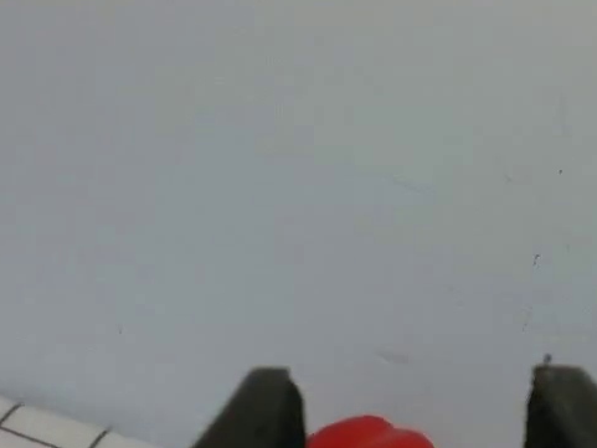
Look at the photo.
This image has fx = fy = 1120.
Operator: Determine whether the spot at 332,274 is positioned at a distance of less than 22 cm from the camera. Write 1 for yes and 0 for no.
Robot: 0
Operator: Depth reading at the spot at 547,149?
Robot: 50.1 cm
Operator: What's the z-distance of the spot at 510,70 from the camera?
Robot: 49.2 cm
Operator: I'd like the distance from the camera to the spot at 118,333.
Robot: 56.4 cm
Operator: Has the spot at 348,63 got more than 25 cm of space between it and the camera? Write 1 for yes and 0 for no.
Robot: 1
Operator: From the camera, how far is the spot at 219,133?
Robot: 52.2 cm
Operator: From this vantage point, how far off is the spot at 453,415?
Robot: 55.1 cm
